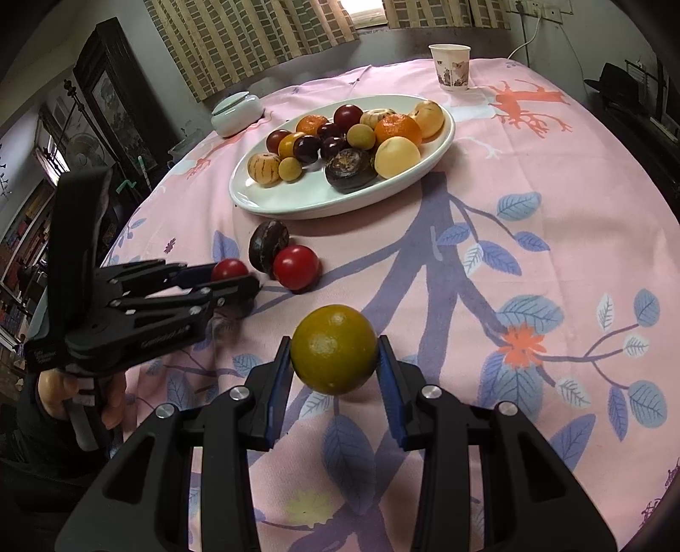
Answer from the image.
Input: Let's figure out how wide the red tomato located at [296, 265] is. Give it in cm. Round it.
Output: 3
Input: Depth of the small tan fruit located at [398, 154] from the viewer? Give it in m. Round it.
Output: 0.18
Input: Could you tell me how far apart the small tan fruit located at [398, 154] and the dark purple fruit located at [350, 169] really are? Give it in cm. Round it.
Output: 4
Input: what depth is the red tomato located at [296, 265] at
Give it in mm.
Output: 175
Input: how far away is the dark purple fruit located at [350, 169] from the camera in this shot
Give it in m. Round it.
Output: 0.20
